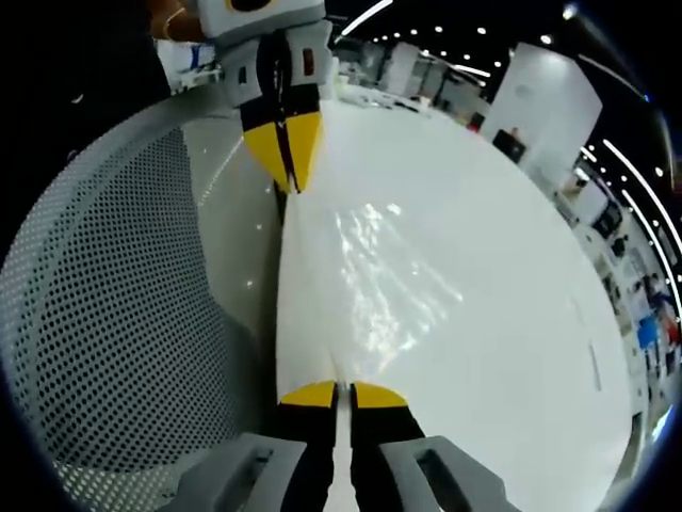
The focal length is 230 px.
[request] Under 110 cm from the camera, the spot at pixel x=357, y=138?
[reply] Yes
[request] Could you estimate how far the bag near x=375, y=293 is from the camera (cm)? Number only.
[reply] 20.4
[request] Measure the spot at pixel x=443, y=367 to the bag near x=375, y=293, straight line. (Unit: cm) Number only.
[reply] 9.3
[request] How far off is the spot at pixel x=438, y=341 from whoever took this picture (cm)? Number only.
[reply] 18.7
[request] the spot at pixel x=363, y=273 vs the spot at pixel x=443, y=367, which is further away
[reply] spot at pixel x=363, y=273
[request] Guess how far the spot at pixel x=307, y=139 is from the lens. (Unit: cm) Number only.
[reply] 11.0
